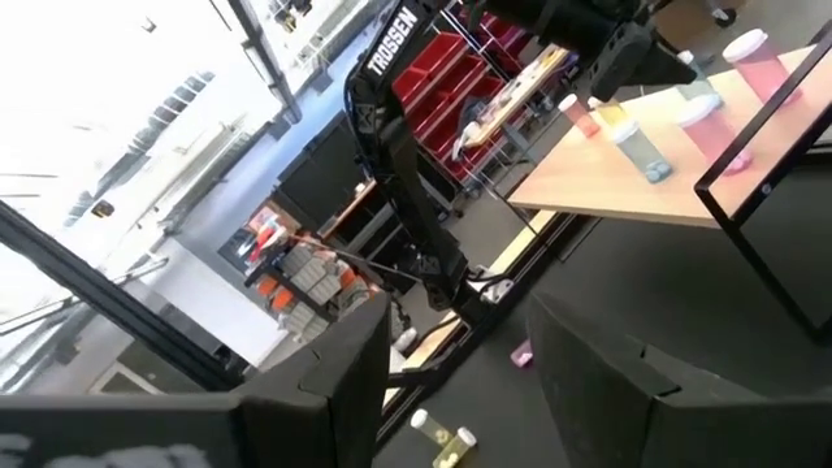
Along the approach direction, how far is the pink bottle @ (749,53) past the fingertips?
roughly 9.8 in

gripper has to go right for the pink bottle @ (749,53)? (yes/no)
yes

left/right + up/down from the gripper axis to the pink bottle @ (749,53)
9.5 in right, then 2.9 in up

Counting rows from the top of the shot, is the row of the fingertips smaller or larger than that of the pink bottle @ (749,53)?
larger

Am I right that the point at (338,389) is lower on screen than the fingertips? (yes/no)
yes

